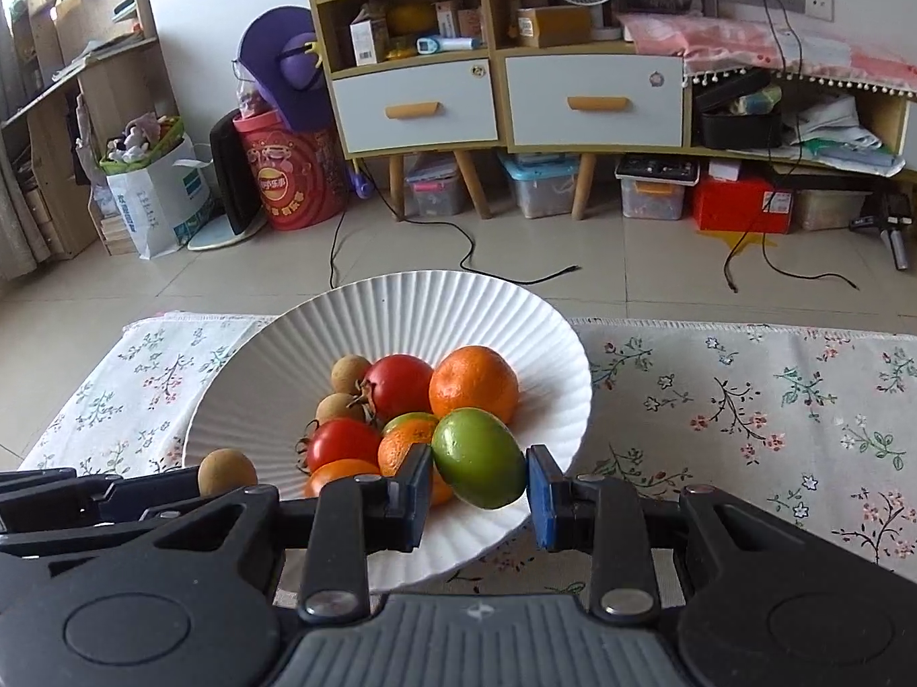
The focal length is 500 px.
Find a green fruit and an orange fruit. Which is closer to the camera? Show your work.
Green fruit: pixel (476, 452), depth ≈ 12.8 cm
Orange fruit: pixel (473, 376), depth ≈ 21.6 cm
Compare the depths: 12.8 < 21.6
Answer: green fruit
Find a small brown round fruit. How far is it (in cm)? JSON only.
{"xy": [226, 470], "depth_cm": 17.4}
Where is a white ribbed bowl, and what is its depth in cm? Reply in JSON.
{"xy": [260, 404], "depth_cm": 26.1}
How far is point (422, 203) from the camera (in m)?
1.18
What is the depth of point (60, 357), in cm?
101.4
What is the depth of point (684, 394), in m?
0.26
